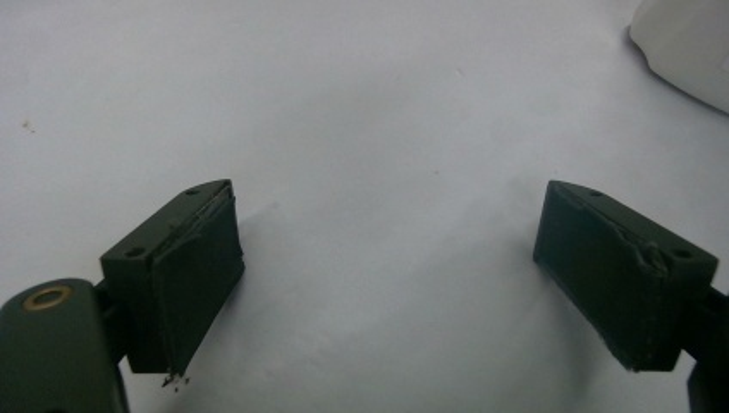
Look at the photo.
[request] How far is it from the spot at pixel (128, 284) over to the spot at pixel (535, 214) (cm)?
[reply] Close to 10.1 centimetres.
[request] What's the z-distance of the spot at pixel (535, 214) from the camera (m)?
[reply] Roughly 0.108 metres from the viewpoint.
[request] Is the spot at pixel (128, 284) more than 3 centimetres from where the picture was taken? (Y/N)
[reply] Y
